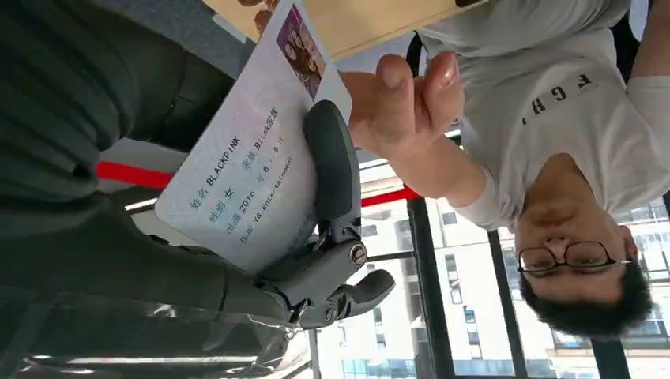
depth of the spot at [549, 157]:
64.1cm
closer one (the spot at [195, 16], the spot at [645, 140]):
the spot at [645, 140]
distance camera to the spot at [228, 42]:
167.3cm
further back: the spot at [205, 33] or the spot at [585, 111]:
the spot at [205, 33]
camera depth of the spot at [548, 143]:
64.0cm
